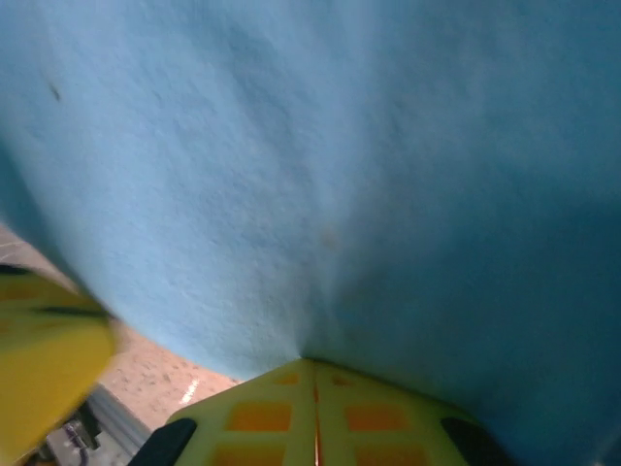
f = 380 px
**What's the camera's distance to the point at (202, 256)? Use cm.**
10.1 centimeters

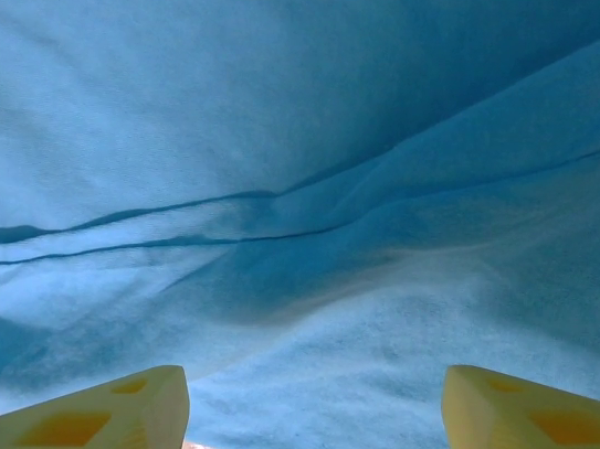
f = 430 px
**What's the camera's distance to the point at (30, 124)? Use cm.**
15.0 centimeters

